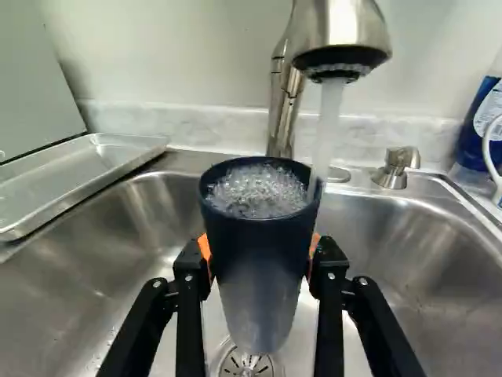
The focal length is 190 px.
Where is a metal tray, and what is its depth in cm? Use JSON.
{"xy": [42, 184], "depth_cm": 35.1}
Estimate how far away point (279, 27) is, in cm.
32.9
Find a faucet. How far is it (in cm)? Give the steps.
Position in the image: (391, 176)
Edges: (386, 187), (410, 146)
Size in pixels = √((410 - 386)² + (187 - 146)²) = 48 px
Real size ≈ 7.3 cm
Distance = focal length × real size / size in pixels = 190 × 7.3 / 48 = 28.9 cm
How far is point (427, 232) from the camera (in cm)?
28.1
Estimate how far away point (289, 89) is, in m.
0.222
